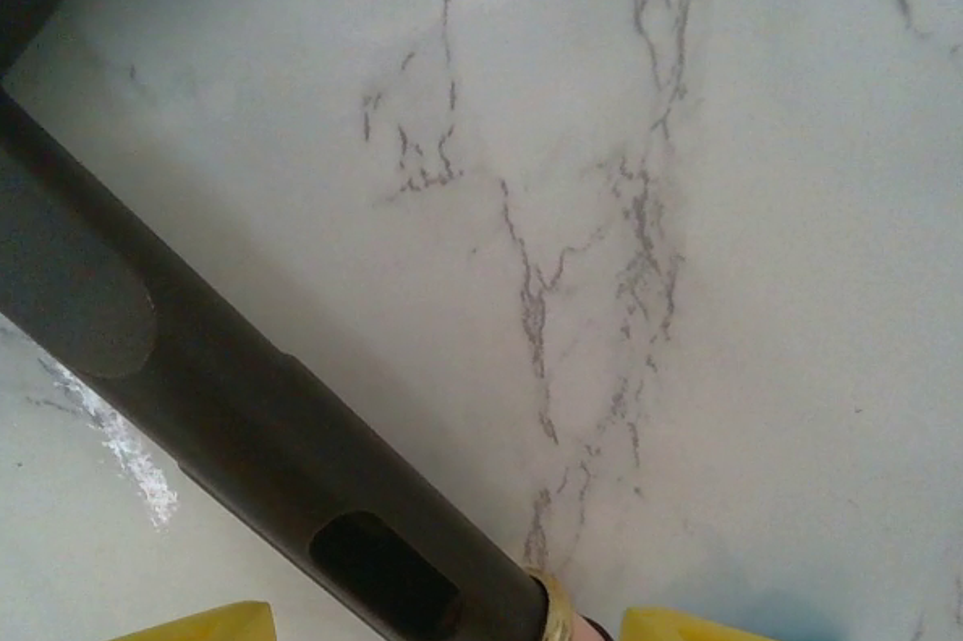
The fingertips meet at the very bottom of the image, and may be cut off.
Relative to where the gripper currently aims, the dark brush handle at (253, 416) lies 3 cm left and 3 cm up.
